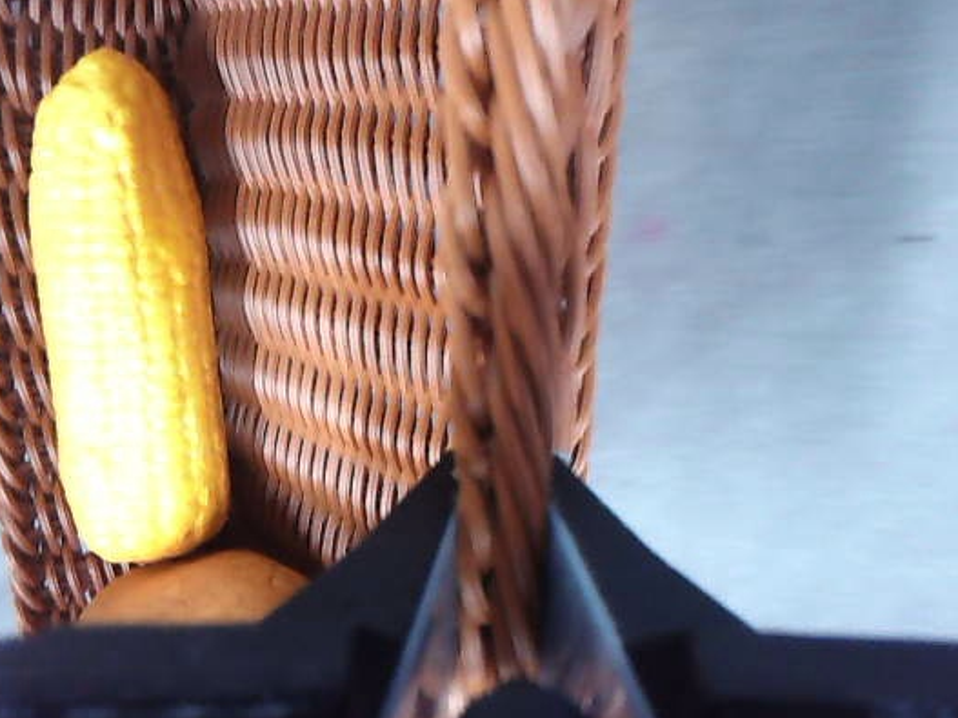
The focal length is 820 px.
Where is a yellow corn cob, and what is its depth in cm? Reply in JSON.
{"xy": [115, 208], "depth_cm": 20.9}
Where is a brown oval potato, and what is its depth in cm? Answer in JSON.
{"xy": [231, 584], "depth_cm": 21.5}
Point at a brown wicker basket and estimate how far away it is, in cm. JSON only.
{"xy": [344, 33], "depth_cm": 19.0}
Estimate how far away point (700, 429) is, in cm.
32.1
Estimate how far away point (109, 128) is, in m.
0.207
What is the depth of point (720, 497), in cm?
32.3
